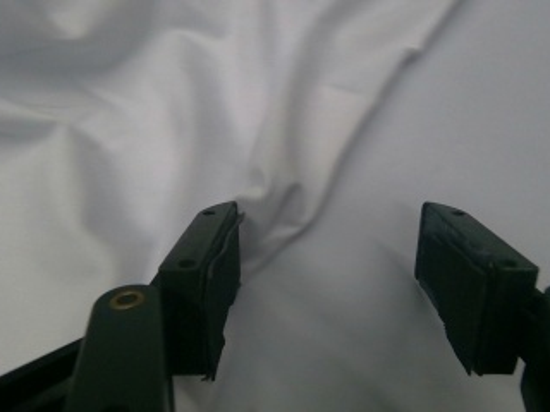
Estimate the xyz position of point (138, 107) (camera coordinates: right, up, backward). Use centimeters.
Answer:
(-5.0, 3.6, -14.1)

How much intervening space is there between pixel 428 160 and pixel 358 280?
0.053 metres

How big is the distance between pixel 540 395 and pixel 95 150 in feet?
0.446

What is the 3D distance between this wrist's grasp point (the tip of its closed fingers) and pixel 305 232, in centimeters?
1.8

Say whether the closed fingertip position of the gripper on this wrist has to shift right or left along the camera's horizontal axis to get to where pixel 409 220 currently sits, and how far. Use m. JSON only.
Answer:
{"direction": "right", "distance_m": 0.032}

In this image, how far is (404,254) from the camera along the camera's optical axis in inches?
4.93

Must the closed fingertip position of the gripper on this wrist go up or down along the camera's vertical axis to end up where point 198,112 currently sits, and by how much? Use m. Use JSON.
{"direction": "up", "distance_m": 0.043}

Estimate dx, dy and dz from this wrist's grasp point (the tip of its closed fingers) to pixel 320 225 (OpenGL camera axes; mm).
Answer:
(0, 0, -17)

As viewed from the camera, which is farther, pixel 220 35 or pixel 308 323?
pixel 220 35

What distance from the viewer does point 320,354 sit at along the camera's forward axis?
0.115 m

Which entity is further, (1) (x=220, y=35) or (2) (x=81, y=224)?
(1) (x=220, y=35)

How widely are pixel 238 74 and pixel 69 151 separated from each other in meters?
0.068

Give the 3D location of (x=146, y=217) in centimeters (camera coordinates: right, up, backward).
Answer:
(-4.0, -0.3, -11.9)

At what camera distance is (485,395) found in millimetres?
100

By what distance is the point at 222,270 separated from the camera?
0.084 meters

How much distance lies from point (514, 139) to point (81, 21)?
178mm

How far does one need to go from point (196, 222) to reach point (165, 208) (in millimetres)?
33

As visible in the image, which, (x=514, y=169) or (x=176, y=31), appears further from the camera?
(x=176, y=31)

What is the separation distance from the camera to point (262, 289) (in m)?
0.124

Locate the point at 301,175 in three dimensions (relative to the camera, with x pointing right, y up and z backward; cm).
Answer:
(1.0, 1.1, -13.4)

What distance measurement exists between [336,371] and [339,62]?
0.117 metres

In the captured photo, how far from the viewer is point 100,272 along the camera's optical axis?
107 millimetres

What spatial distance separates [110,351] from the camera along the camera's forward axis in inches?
2.20

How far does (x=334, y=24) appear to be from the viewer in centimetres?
15.9

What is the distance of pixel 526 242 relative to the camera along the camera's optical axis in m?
0.123
